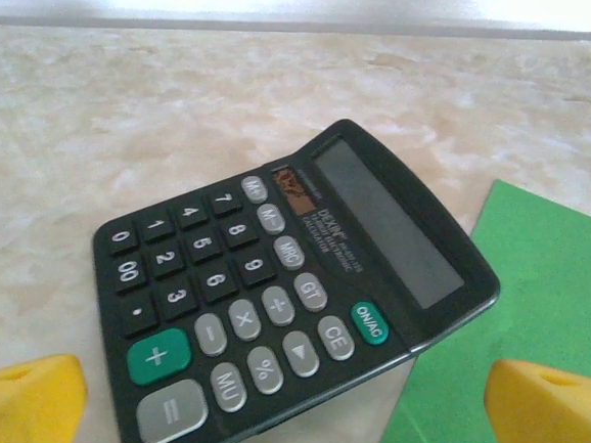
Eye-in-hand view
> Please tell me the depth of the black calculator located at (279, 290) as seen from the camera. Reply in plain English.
The black calculator located at (279, 290) appears at a camera distance of 15.8 cm.
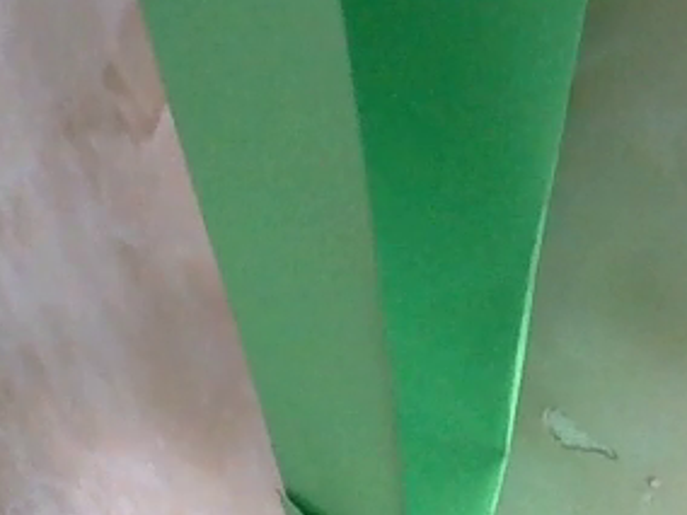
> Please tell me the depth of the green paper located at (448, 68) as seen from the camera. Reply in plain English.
The green paper located at (448, 68) appears at a camera distance of 12.6 cm.
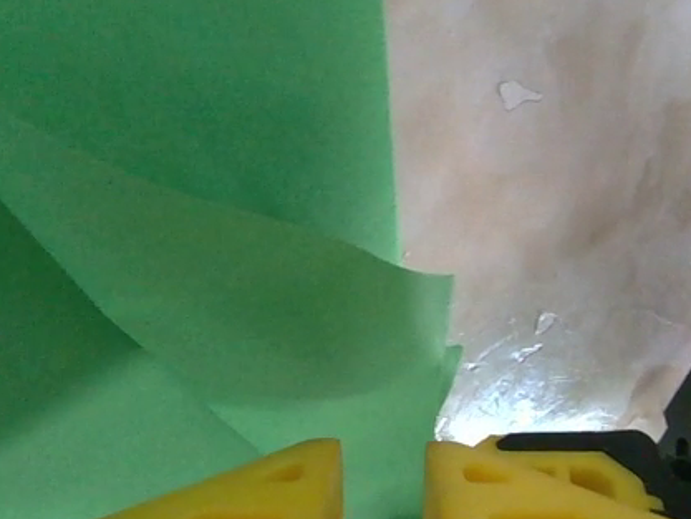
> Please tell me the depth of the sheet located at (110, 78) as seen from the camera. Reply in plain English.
The sheet located at (110, 78) appears at a camera distance of 9.0 cm.
